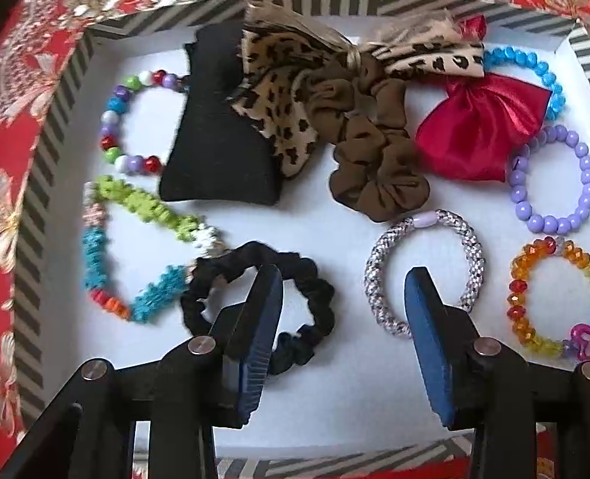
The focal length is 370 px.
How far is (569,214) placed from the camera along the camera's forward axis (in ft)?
0.542

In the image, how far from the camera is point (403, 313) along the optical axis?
160mm

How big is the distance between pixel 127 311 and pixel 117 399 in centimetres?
9.3

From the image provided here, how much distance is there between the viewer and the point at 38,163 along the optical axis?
0.155 metres

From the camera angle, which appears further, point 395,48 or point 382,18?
point 382,18

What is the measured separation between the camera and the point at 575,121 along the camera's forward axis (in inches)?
7.04

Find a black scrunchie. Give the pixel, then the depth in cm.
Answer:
(313,277), 15.7 cm

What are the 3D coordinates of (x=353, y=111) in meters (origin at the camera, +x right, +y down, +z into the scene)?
(0.028, -0.062, 0.170)

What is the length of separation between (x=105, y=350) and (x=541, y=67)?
30.3 cm

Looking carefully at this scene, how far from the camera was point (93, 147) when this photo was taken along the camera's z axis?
7.27 inches

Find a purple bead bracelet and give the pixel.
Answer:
(583, 156)

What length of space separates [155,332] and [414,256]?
0.416 feet

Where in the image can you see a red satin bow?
(478, 132)

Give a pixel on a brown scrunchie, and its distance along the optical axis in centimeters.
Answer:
(377, 170), 15.8 centimeters

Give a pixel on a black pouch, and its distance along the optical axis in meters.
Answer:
(221,156), 0.155 meters

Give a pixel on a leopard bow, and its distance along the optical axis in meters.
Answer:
[274, 85], 0.164 meters

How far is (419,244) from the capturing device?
0.550 ft

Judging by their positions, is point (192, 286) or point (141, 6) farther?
point (141, 6)

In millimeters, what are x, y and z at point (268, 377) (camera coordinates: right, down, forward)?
(-13, 62, 157)

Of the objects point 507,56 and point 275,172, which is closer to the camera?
point 275,172

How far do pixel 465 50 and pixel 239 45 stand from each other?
115 millimetres

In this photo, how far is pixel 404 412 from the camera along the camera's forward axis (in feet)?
0.490

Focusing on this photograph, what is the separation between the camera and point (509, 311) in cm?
15.3
